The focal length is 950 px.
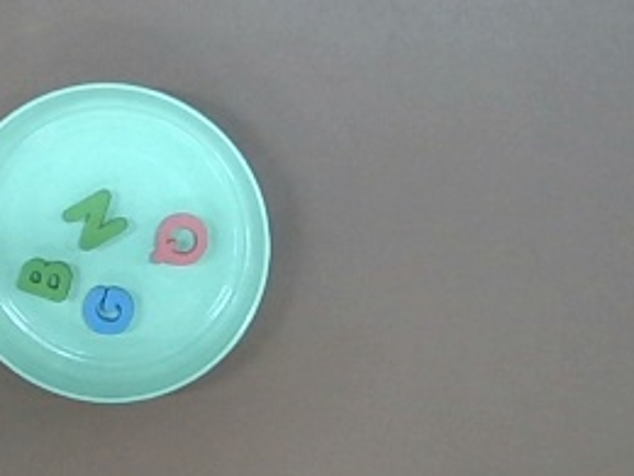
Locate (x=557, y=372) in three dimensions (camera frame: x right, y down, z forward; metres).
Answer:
(0.153, 0.086, 0.630)

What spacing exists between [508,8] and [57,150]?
29.0cm

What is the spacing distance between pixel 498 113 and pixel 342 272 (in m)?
0.138

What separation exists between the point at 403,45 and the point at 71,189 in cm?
22.4

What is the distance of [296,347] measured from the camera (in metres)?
0.613

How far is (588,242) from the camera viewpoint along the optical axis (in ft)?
2.027

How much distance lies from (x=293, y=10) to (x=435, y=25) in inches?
3.42

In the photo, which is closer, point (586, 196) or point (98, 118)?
point (98, 118)

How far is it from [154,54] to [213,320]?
17.0cm

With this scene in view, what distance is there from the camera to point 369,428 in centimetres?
62.6

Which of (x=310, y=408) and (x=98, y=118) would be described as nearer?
(x=98, y=118)

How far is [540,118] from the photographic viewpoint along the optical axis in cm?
60.3

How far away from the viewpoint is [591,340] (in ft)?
2.061

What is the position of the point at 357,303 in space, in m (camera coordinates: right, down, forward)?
(0.024, 0.042, 0.612)

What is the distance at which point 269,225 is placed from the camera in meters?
0.599

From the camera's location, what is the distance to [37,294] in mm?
586

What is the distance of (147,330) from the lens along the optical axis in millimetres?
598

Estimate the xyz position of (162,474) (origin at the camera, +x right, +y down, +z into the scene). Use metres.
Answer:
(-0.103, 0.157, 0.619)

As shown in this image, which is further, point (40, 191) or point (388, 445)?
point (388, 445)

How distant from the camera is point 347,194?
23.62 inches

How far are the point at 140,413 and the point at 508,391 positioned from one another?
0.239 meters
